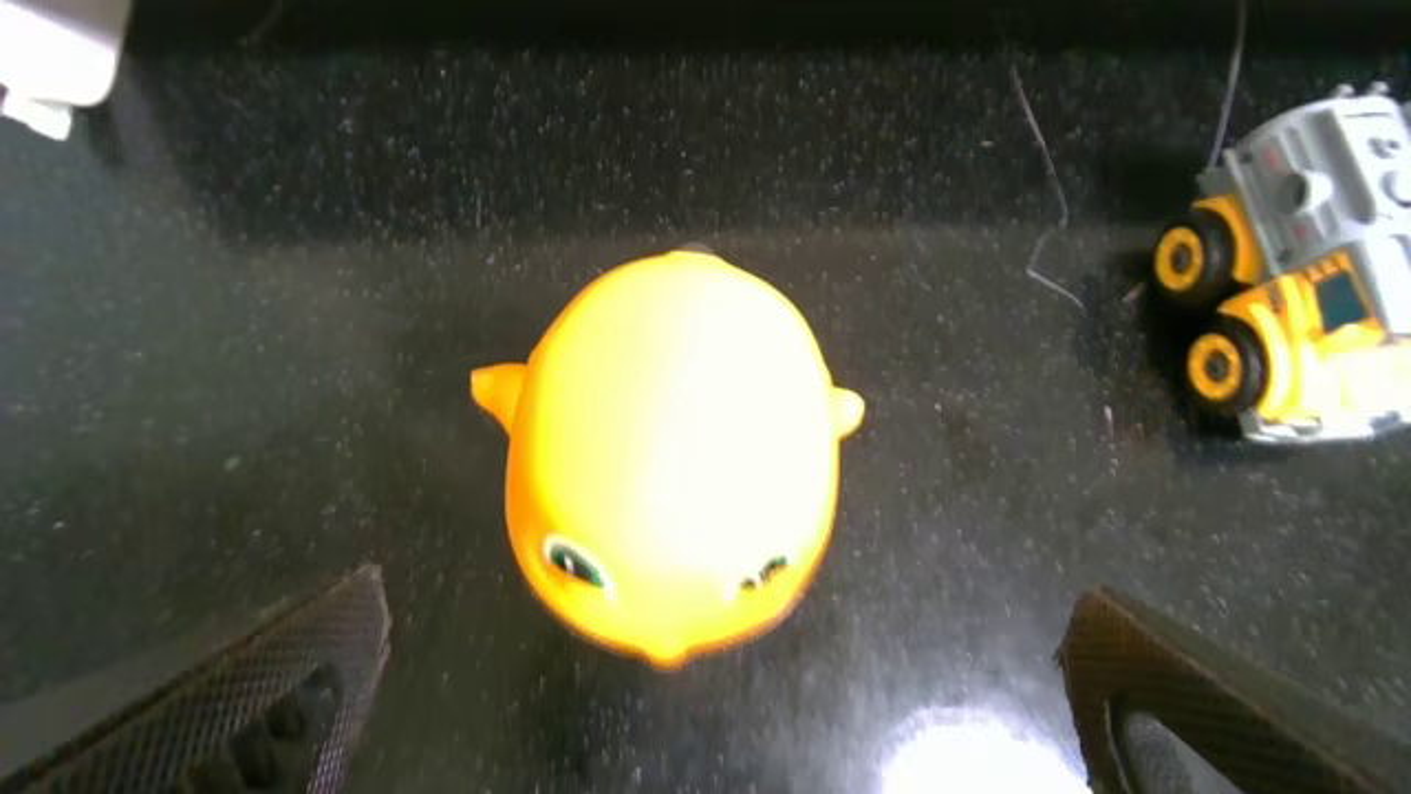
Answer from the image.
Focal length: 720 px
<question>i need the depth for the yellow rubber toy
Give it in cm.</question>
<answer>10.6 centimetres.</answer>
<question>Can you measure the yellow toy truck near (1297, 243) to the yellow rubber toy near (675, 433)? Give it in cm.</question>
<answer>23.3 centimetres.</answer>
